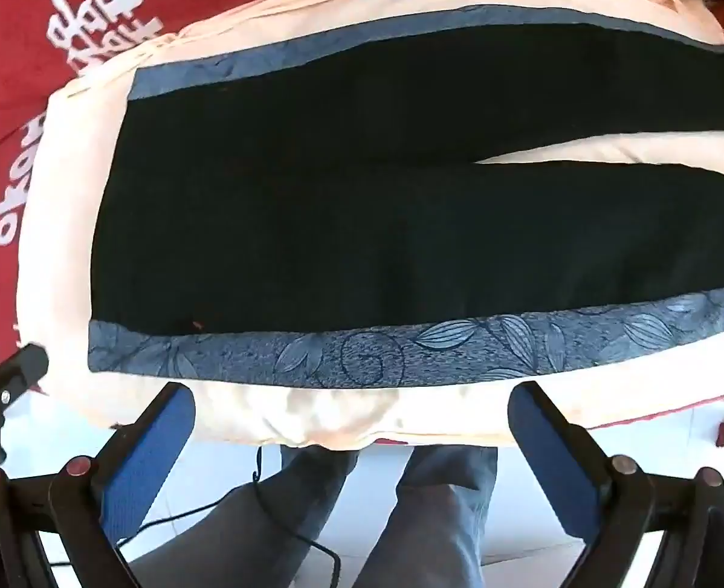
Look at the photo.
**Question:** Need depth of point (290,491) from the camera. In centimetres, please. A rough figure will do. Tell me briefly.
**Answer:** The distance from the camera to point (290,491) is 45 cm.

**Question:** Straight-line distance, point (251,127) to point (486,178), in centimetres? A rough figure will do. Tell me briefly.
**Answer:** As the crow flies, point (251,127) to point (486,178) is 23 cm.

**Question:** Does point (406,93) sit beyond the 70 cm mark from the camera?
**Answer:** No.

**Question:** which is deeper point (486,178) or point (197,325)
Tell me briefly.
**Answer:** When point (486,178) and point (197,325) are compared by camera distance, the farther is point (197,325).

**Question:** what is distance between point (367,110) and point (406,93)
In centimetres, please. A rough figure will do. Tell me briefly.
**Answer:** Point (406,93) lies at a distance from point (367,110) of about 4 cm.

